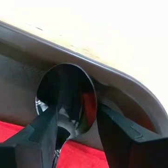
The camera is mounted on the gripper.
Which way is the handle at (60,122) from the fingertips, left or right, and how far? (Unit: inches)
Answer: Left 0.5 inches.
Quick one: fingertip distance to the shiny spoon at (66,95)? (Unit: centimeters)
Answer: 1.8 centimeters.
